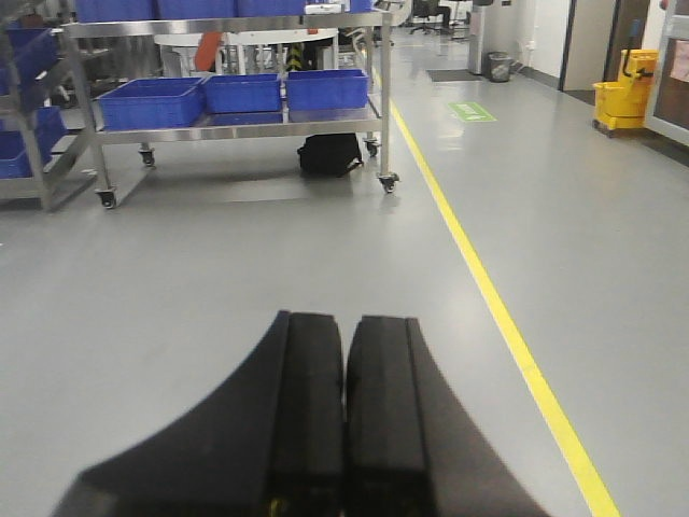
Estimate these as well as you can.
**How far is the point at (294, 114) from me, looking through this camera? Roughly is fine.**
2.8 m

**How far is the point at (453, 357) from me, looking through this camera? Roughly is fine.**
1.5 m

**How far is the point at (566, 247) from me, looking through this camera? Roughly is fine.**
2.1 m

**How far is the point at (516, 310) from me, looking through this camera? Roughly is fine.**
1.7 m

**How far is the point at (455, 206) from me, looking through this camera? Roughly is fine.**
2.5 m

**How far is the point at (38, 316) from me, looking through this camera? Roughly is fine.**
1.8 m

